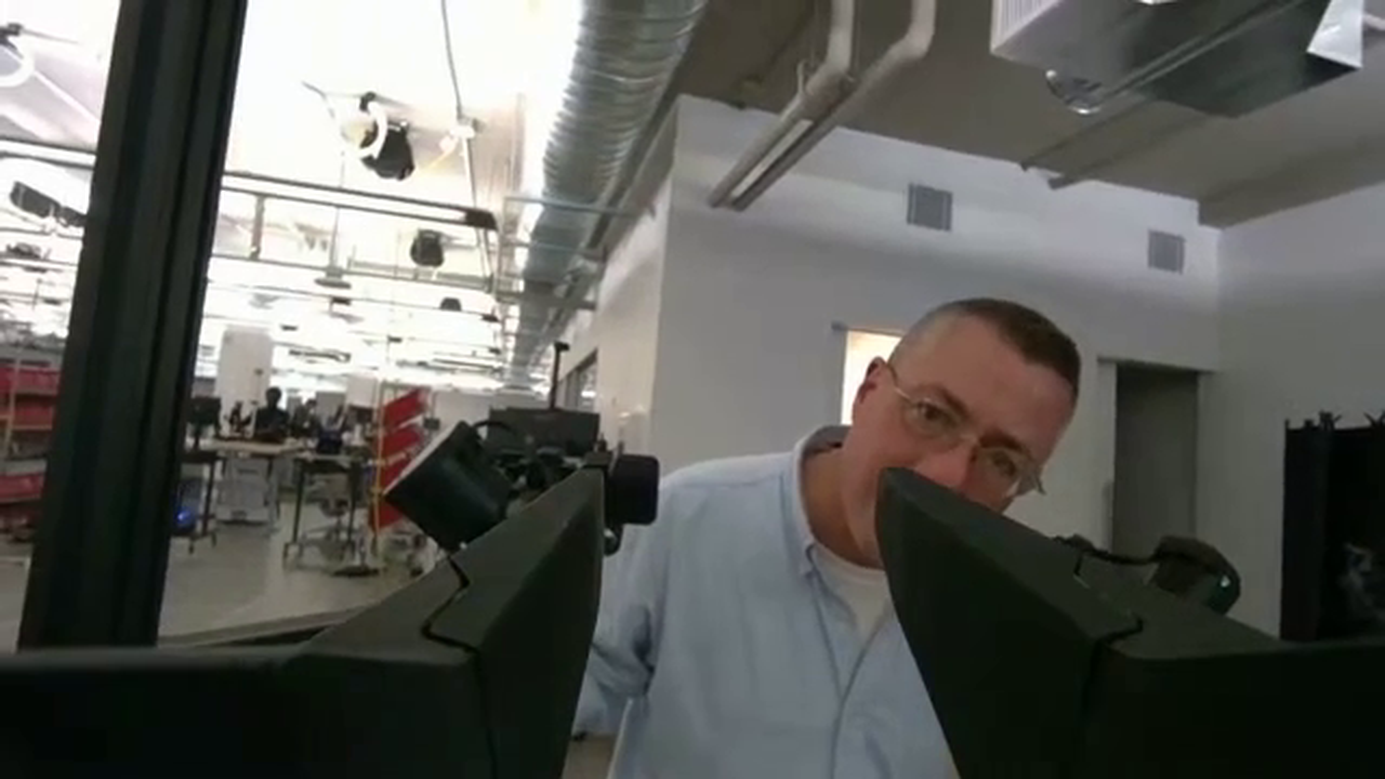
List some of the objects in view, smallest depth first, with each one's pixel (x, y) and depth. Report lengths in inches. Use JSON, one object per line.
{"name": "metal ceiling unit", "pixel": [1210, 57], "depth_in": 83.3}
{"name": "white ceiling pipe", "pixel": [918, 37], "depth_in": 86.0}
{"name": "white ceiling pipe", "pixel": [827, 83], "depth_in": 95.6}
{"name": "silver ventilation duct", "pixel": [628, 55], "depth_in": 98.2}
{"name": "gray air vent", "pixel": [929, 208], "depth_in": 166.1}
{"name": "black stage light", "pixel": [394, 156], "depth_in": 171.6}
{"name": "wooden desk", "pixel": [353, 466], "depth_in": 181.1}
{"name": "gray air vent", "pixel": [1167, 254], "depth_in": 183.7}
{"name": "black stage light", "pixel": [427, 245], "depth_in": 211.0}

